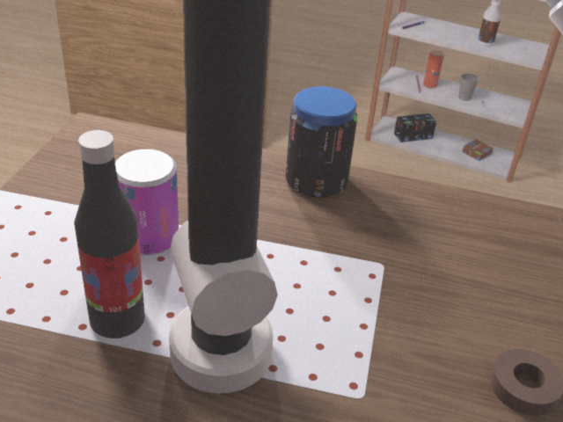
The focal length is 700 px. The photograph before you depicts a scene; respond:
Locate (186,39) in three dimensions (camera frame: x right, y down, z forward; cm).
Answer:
(-6.8, -12.4, 49.9)

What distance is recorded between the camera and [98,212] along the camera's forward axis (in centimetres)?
64.6

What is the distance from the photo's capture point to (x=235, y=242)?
600 mm

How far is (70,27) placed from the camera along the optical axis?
2.514 m

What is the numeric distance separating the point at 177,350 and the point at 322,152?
1.133 feet

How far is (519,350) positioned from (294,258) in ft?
0.915

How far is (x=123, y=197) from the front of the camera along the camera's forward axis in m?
0.661

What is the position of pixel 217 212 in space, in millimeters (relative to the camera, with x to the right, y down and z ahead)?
(-53, 1, 576)

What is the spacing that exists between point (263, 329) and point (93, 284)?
0.582ft

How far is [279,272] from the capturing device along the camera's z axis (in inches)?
32.95

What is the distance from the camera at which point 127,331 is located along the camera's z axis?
2.423 ft

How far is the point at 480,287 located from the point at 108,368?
1.447 ft

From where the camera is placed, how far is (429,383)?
2.359 feet

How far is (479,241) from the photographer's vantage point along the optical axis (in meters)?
0.908

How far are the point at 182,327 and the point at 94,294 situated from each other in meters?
0.095

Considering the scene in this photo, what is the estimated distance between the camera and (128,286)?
70.4cm

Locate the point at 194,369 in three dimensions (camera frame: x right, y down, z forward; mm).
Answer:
(-84, 154, 674)

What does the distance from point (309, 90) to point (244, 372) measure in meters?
0.415
